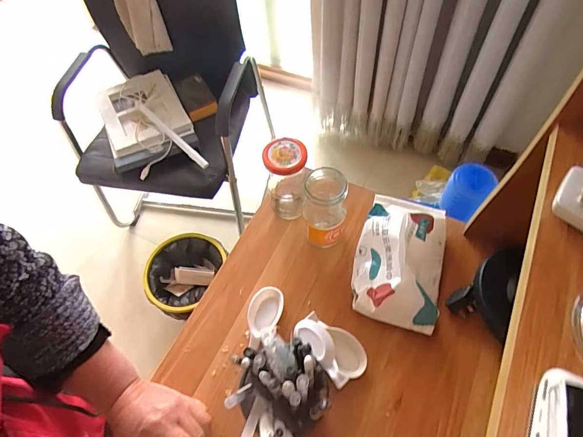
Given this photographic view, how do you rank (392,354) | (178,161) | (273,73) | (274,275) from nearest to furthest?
1. (392,354)
2. (274,275)
3. (178,161)
4. (273,73)

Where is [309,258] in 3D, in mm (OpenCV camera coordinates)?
(27, 59, 566)

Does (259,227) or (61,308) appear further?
(259,227)

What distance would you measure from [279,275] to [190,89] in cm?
88.8

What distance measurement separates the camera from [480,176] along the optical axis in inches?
29.81

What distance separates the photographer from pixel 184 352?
19.63 inches

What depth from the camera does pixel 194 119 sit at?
1.210m

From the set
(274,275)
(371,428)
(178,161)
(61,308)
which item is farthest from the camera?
(178,161)

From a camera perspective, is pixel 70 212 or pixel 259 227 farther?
pixel 70 212

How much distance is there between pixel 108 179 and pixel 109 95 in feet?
0.953

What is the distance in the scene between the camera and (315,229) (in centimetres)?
51.5

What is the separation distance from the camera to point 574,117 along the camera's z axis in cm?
35.9

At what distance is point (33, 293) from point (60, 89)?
3.167 ft

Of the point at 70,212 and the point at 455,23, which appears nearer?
the point at 455,23

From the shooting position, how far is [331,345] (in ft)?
1.539

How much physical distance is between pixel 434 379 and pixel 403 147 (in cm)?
128.6

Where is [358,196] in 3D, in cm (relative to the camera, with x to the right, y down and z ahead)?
(10.5, -3.4, 60.0)

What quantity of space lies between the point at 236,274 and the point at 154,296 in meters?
0.589

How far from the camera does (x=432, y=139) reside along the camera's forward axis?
1.537 m

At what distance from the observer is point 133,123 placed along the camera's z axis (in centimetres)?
111.2

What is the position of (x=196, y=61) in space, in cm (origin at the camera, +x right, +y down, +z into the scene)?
(-29.2, -48.2, 117.9)

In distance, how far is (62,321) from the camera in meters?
0.391

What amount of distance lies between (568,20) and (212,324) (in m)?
1.273
